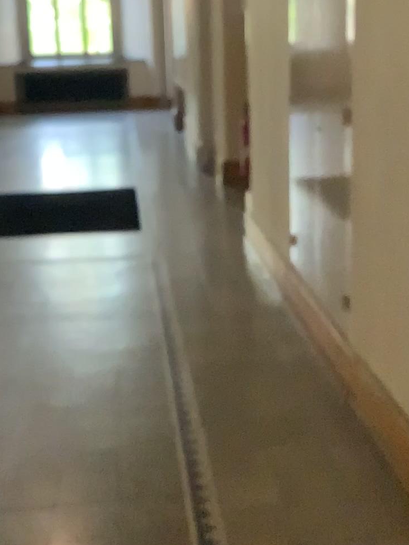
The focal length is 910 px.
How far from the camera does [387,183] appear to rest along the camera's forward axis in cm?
292

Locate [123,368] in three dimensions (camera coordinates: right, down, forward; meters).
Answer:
(-0.35, 0.41, 3.96)

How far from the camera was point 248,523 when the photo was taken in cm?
271

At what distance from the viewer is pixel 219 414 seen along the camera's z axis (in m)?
3.47

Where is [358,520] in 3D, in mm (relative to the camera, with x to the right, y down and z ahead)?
(446, 717, 2722)

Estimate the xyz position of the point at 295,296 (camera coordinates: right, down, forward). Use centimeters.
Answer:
(43, 12, 440)

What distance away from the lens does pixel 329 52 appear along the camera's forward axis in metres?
3.71

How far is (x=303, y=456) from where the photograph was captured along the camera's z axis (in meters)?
3.12

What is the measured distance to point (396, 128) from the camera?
2.79 m

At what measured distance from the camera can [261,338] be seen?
4291 mm

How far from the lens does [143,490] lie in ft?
9.57

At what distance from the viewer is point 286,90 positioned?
395cm
